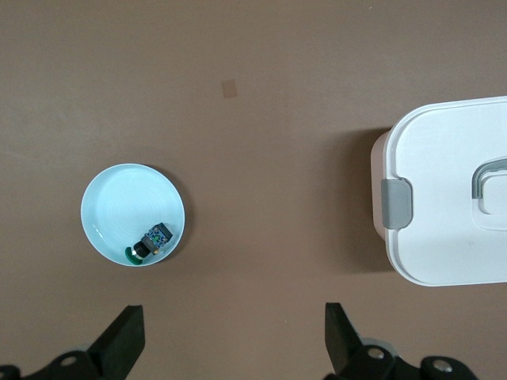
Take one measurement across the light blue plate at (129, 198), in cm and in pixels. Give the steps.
True size ≈ 18.6 cm
Edge pixels: (81, 214), (184, 214)
Apparent size = 184 - 81 = 103 px
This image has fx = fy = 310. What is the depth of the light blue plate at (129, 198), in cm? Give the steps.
Distance = focal length × true size / apparent size = 310 × 18.6 / 103 = 56.0 cm
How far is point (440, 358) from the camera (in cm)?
9.6
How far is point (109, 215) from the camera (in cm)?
55.8
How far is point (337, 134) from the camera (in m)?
0.527
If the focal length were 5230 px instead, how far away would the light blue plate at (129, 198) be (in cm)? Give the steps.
Distance = focal length × true size / apparent size = 5230 × 18.6 / 103 = 944.4 cm
